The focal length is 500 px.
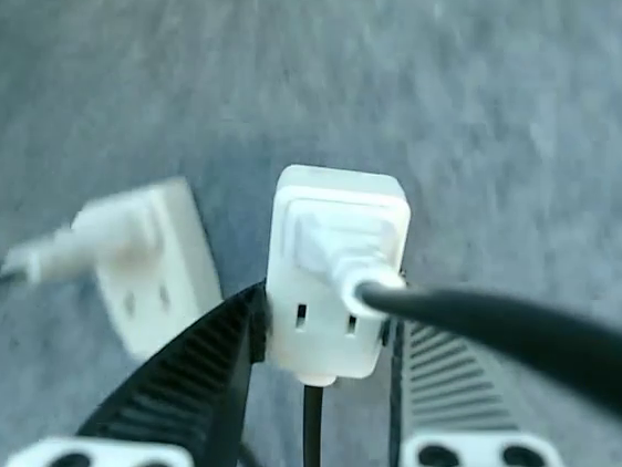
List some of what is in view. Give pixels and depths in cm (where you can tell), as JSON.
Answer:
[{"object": "blurred white outlet block", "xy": [148, 256], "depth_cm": 15.6}, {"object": "plugged white outlet block", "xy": [335, 284]}]

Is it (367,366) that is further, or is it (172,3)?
(172,3)

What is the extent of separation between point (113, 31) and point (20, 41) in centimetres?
4.3

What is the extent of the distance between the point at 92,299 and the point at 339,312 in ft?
0.393

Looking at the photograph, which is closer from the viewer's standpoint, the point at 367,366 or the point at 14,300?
the point at 367,366

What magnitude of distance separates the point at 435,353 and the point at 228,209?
0.100 m

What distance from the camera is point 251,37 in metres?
0.167

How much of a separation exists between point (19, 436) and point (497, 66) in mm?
241

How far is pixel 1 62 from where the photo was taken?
0.196 metres

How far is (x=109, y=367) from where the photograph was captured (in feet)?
0.662

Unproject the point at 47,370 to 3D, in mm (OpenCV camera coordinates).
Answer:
(-111, 57, 211)

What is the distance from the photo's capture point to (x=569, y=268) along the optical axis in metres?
0.152

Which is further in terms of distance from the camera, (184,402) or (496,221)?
(496,221)

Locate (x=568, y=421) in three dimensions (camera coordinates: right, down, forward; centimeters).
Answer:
(8.1, 5.9, 15.8)

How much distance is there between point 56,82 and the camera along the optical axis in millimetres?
190

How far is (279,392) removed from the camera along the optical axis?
7.18 inches

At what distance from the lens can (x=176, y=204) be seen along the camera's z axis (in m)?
0.160

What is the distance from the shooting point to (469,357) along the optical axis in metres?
0.100
